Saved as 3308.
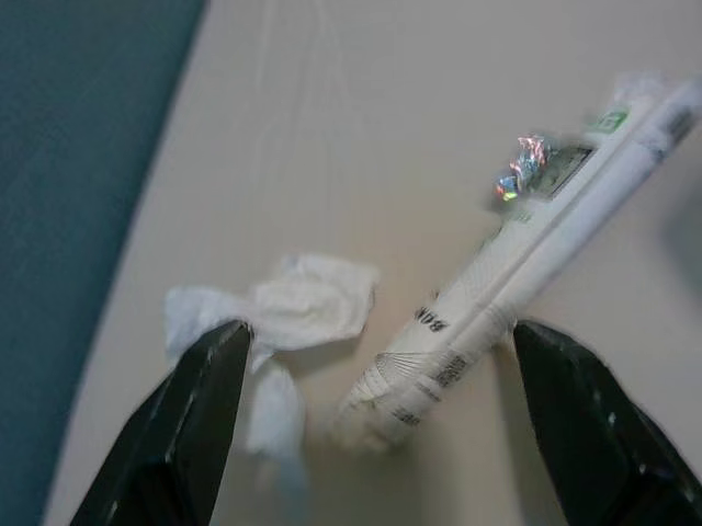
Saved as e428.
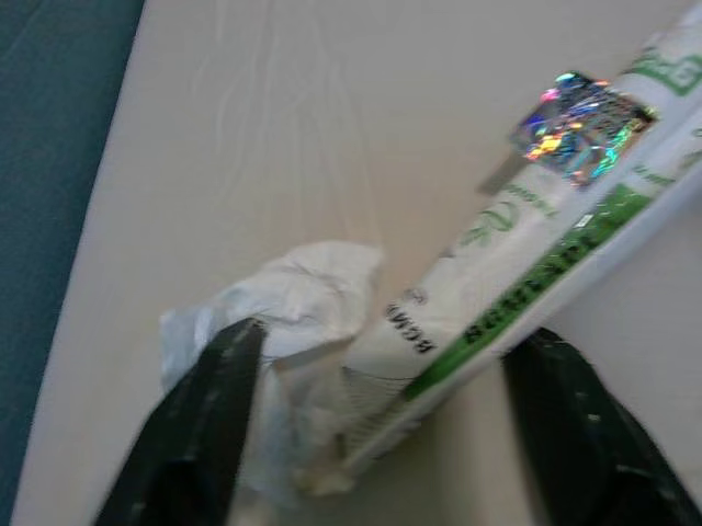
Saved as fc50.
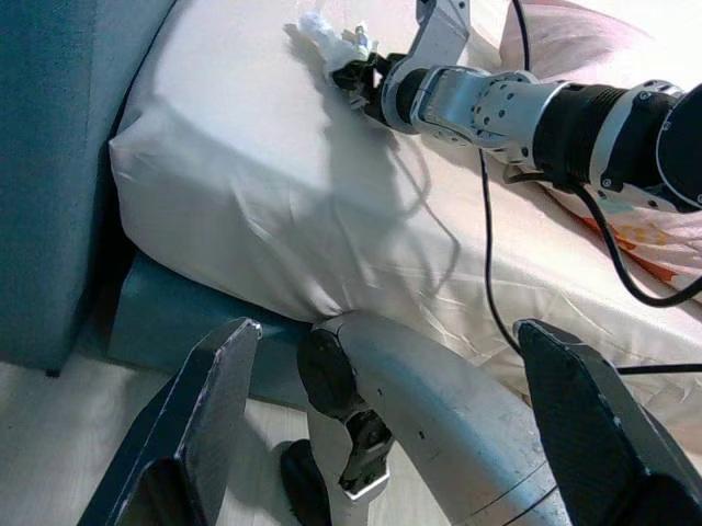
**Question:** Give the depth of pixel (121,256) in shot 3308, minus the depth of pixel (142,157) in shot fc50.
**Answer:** -9.6 centimetres.

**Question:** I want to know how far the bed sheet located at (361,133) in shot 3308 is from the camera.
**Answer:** About 20.0 centimetres.

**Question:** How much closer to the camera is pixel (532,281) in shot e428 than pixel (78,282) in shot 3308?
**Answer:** 14.2 centimetres.

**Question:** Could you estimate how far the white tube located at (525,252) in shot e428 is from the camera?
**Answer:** About 9.0 centimetres.

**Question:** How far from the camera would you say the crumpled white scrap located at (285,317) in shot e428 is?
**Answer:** About 11.3 centimetres.

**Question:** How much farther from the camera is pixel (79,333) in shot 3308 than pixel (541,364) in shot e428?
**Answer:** 14.2 centimetres.

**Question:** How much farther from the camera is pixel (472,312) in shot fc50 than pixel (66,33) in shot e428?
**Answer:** 17.9 centimetres.

